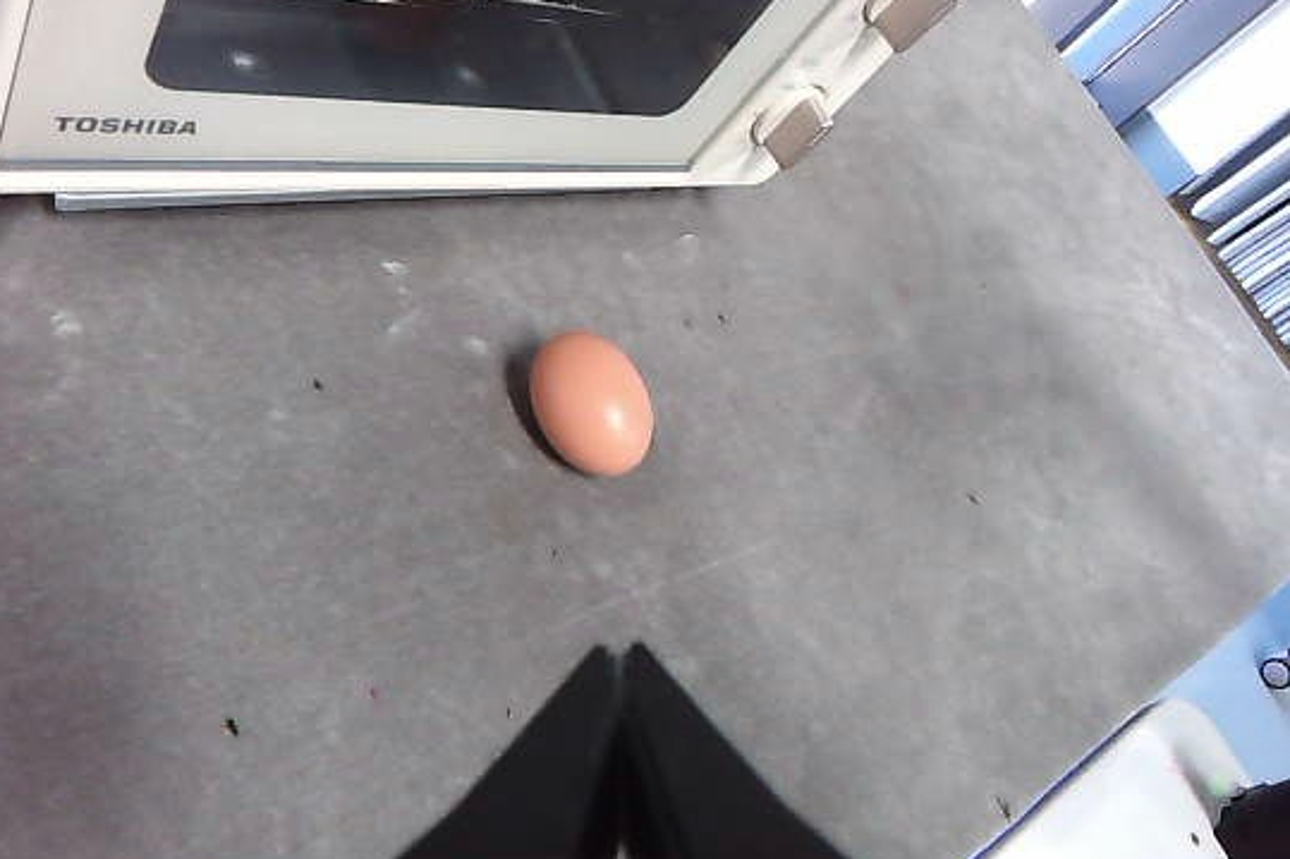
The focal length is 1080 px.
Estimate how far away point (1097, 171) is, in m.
0.907
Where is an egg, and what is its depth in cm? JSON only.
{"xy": [592, 405], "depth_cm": 40.4}
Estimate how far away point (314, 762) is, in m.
0.315
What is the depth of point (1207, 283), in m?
0.922
